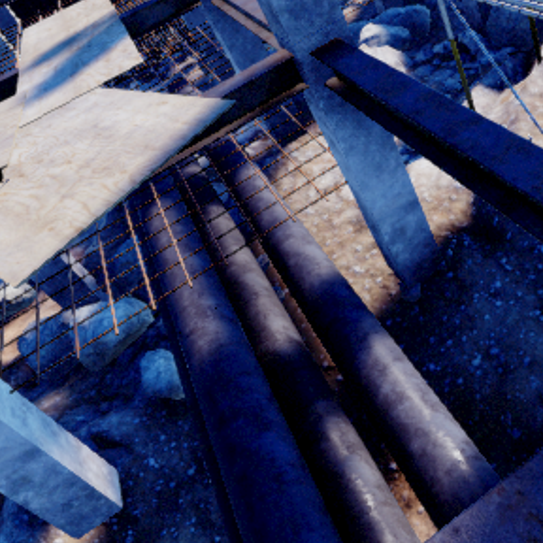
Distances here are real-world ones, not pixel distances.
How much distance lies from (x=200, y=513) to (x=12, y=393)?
285cm

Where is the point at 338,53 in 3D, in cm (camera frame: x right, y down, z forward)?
(65, -207, 550)

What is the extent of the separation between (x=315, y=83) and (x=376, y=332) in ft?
9.05

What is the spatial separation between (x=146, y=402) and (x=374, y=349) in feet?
16.6

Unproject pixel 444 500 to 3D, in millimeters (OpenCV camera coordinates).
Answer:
(1471, 1876, 5055)

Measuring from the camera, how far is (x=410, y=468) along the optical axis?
18.0ft

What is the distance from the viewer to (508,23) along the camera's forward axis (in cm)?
1081

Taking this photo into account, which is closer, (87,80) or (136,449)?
(87,80)

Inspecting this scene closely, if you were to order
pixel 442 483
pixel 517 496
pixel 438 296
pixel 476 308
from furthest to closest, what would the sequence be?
pixel 438 296 → pixel 476 308 → pixel 442 483 → pixel 517 496

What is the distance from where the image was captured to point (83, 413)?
10671 mm

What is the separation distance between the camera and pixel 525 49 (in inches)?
419

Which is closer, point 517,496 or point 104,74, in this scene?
point 517,496

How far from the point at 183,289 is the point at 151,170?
2443 mm

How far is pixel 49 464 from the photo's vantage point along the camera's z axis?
7534mm

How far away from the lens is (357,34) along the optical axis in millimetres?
14906

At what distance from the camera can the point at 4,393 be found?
24.2ft

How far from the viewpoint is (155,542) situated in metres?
8.57

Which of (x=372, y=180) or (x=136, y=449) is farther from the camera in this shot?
(x=136, y=449)

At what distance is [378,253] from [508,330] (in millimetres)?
2395

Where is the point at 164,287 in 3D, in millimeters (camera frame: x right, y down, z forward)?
(-1214, 147, 7954)

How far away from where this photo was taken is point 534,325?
6.62 meters

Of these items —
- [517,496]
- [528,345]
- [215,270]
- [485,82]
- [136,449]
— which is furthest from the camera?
[485,82]

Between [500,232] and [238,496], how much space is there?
460 centimetres
